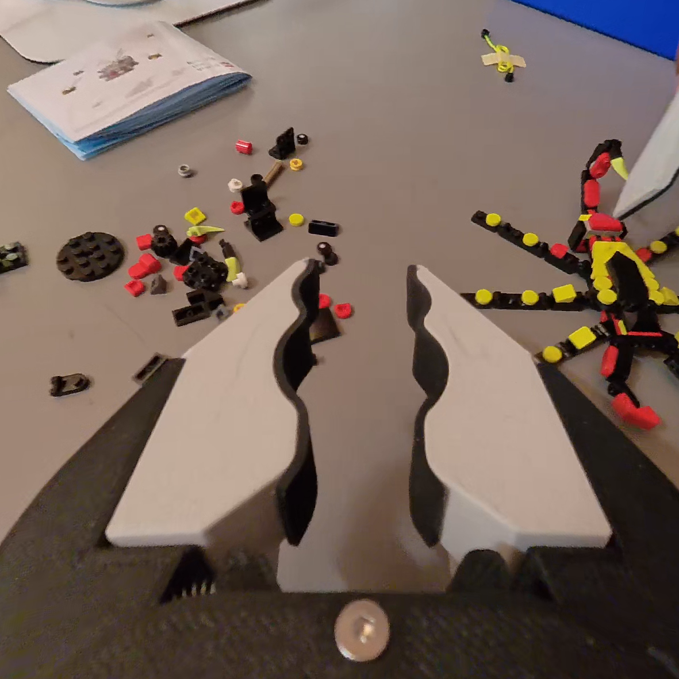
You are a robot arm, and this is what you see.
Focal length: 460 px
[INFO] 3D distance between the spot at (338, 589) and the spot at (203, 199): 21.7 cm
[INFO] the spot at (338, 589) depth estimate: 17.4 cm
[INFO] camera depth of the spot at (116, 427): 8.3 cm
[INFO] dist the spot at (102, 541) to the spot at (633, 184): 22.6 cm
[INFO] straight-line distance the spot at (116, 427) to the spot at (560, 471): 7.4 cm
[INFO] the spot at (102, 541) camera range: 6.7 cm
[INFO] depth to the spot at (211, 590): 6.9 cm
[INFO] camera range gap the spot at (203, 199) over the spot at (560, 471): 20.6 cm
